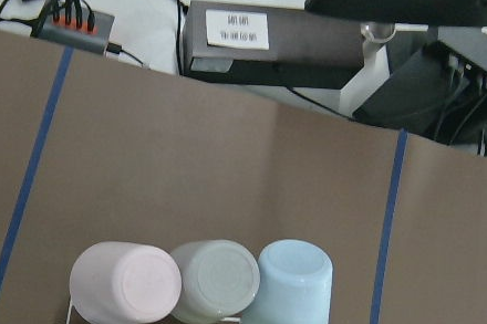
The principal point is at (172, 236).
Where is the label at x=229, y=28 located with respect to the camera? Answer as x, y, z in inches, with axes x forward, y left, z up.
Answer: (25.2, -2.8, 10.3)
